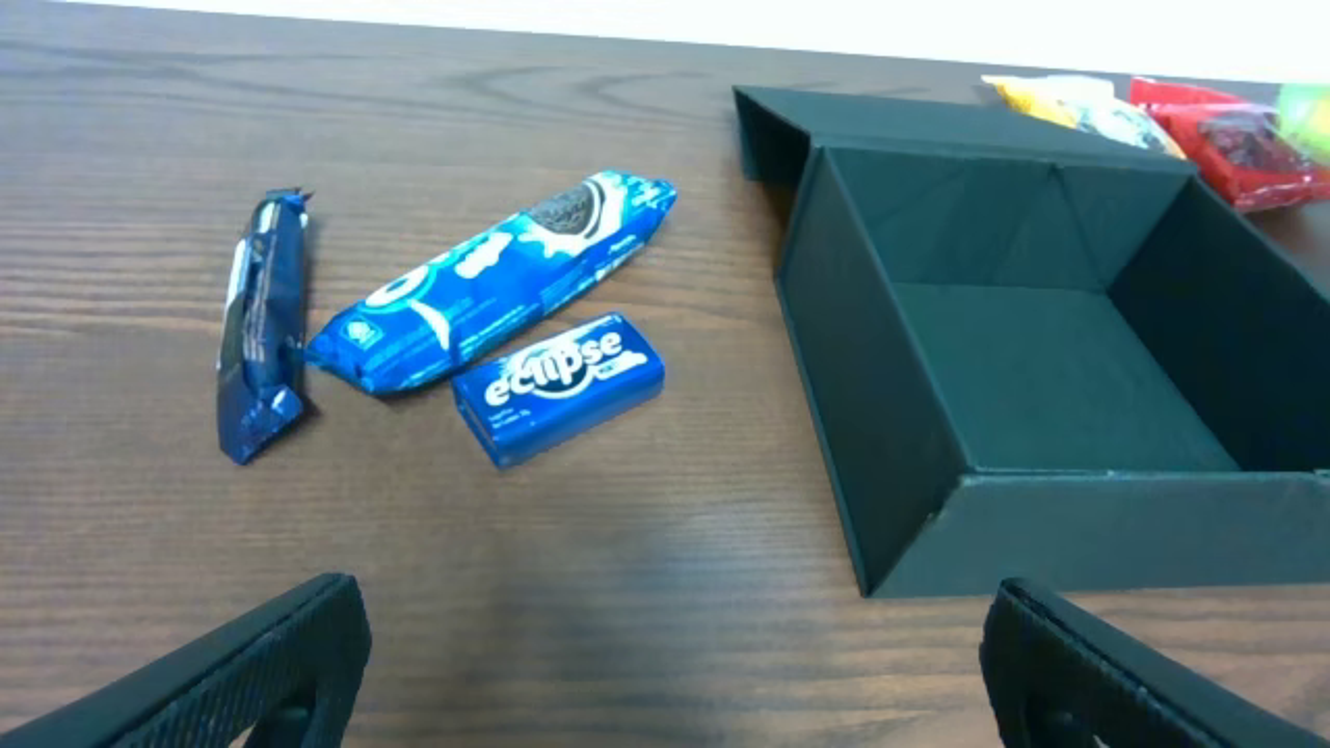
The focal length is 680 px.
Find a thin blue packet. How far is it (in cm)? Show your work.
Pixel: (495, 283)
Edge pixels: (472, 239), (520, 329)
Size in pixels = √((520 − 472)² + (329 − 239)²) = 102 px
Real size ≈ 4.2 cm
Distance = focal length × real size ÷ size in pixels = 680 × 4.2 ÷ 102 = 28.0 cm
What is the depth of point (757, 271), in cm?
36.4
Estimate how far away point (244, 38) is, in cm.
47.6
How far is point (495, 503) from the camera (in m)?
0.250
